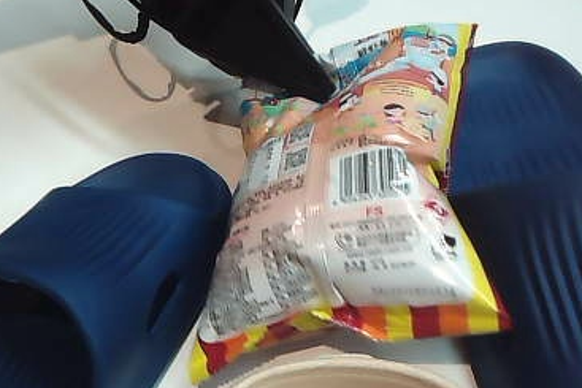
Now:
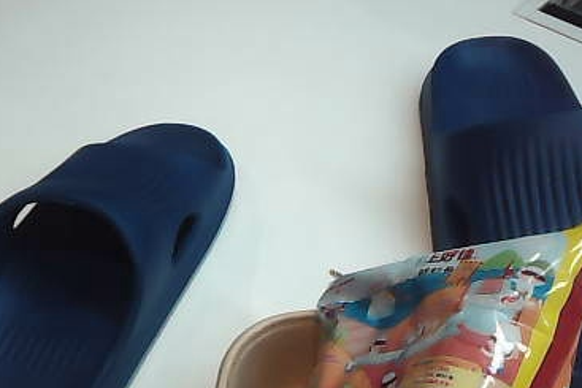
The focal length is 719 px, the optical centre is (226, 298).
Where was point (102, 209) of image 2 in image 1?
[49, 288]
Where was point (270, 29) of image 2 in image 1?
hidden
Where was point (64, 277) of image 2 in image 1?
[27, 351]
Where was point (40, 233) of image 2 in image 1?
[3, 296]
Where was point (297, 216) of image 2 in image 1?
hidden
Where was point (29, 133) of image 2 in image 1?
[9, 164]
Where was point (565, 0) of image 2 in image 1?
out of view
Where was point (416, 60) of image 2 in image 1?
hidden
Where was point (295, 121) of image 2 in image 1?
hidden
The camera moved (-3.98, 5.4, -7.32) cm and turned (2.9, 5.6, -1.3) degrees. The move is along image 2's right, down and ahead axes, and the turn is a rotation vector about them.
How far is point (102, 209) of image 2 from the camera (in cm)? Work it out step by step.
Match in image 1: (49, 288)
Lens distortion: small
With the camera's turn undone = (49, 288) rotated by (-2.9, -5.6, 1.3) degrees = (-28, 320)
Disparity in x = -28 - 102 = -130 px
Pixels from centre = -28 - 226 = -254 px
Depth = (focal length × move right - pixels from centre × move ahead) / disparity = (719 × (-3.98) - (-254) × (-7.32)) / (-130) = (-2861.62 - 1859.28) / (-130) = -4720.9 / (-130) = 36.3 cm
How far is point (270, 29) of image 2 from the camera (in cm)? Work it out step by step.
Match in image 1: hidden, so can't triangulate
Depth ≈ 58.6 cm
